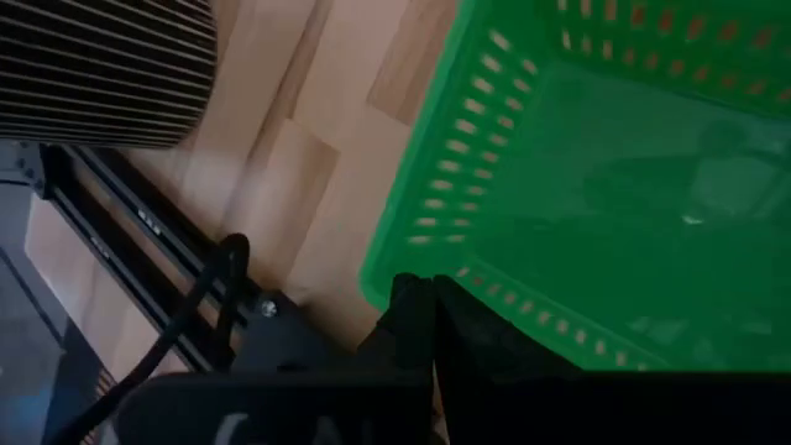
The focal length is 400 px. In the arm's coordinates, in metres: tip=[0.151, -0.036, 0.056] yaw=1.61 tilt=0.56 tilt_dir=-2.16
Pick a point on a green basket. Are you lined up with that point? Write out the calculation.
Green basket: pixel (591, 192)
Spot straight below the gripper: (494, 266)
Gap right in the picture ≈ 0.037 m
Gap up in the picture ≈ 0.031 m
Picture right, in the arm's axes = (cos(yaw), sin(yaw)) = (cos(1.61), sin(1.61)) = (-0.039, 0.999)
Picture up, in the arm's axes = (-sin(yaw), cos(yaw)) = (-0.999, -0.039)
Move = gap right · picture right + gap up · picture up = 0.037 · (-0.039, 0.999) + 0.031 · (-0.999, -0.039) = (-0.032, 0.036) m
Target = tip + move = (0.151, -0.036) + (-0.032, 0.036) = (0.119, 0.000) m
Length of the move = √((-0.032)² + 0.036²) = 0.048 m
Lined up (within 0.02 m)? 0.048 ≥ 0.02, so no
